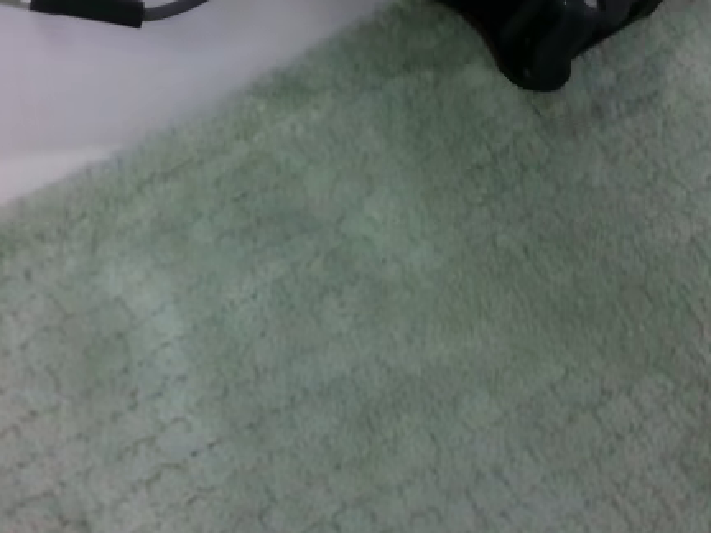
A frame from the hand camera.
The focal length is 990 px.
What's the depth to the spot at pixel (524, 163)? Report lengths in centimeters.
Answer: 25 centimeters
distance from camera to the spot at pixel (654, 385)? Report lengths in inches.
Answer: 9 inches
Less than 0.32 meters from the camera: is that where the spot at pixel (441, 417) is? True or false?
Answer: True
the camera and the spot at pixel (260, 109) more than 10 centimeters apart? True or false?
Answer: True
